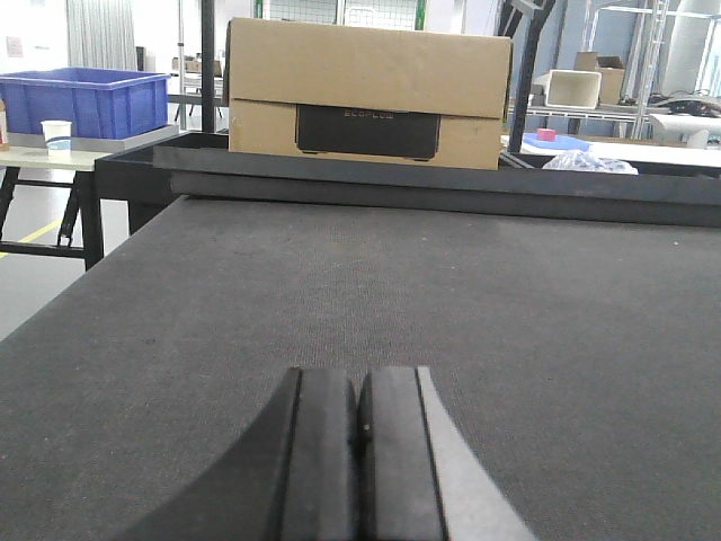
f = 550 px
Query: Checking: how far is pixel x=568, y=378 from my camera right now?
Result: 44.5 cm
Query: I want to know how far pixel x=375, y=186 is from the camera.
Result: 91.4 cm
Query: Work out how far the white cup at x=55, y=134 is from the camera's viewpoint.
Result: 132.6 cm
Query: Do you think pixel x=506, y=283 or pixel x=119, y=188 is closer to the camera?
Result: pixel x=506, y=283
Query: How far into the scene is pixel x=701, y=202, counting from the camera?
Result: 92.8 cm
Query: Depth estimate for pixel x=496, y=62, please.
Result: 89.4 cm
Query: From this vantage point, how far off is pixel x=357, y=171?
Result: 90.1 cm
